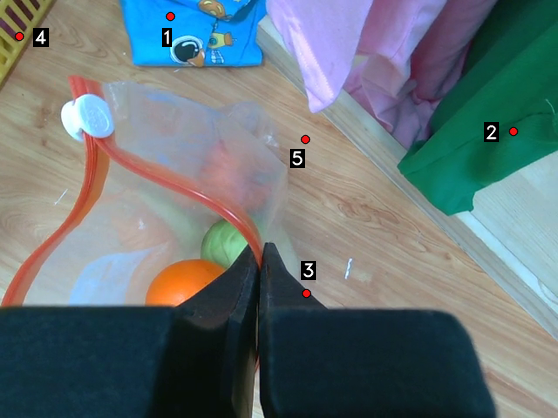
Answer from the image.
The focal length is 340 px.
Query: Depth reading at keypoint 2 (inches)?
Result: 7.5
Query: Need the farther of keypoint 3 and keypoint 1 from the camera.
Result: keypoint 1
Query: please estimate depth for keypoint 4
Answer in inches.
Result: 14.5
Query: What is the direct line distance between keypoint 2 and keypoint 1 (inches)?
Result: 14.9
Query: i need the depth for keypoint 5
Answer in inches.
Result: 16.7
